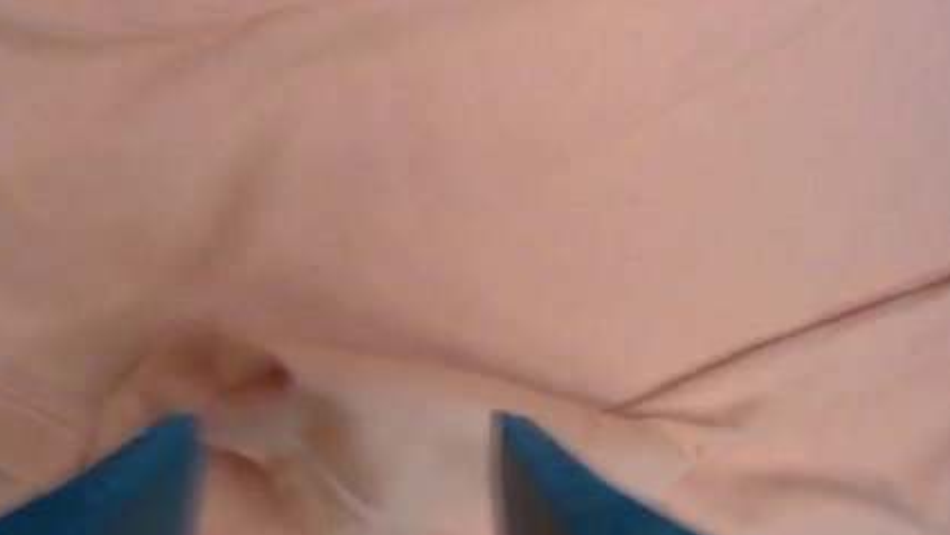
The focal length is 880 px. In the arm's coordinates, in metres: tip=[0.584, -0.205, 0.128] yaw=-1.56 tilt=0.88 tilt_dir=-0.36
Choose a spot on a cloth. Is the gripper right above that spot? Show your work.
Cloth: at (335, 122)
Going straight down, the gripper lands at: (217, 363)
Offset right in the image: about 0.034 m
Offset up in the image: about 0.066 m
Image right, in the arm's axes = (cos(yaw), sin(yaw)) = (cos(-1.56), sin(-1.56)) = (0.011, -1.000)
Image up, in the arm's axes = (-sin(yaw), cos(yaw)) = (1.000, 0.011)
Move = offset right * image right + offset up * image up = 0.034 * (0.011, -1.000) + 0.066 * (1.000, 0.011) = (0.066, -0.033) m
New position = tip + move = (0.584, -0.205) + (0.066, -0.033) = (0.650, -0.238) m
Length of the move = sqrt(0.066^2 + (-0.033)^2) = 0.074 m
Lined up (within 0.02 m)? 0.074 >= 0.02, so no
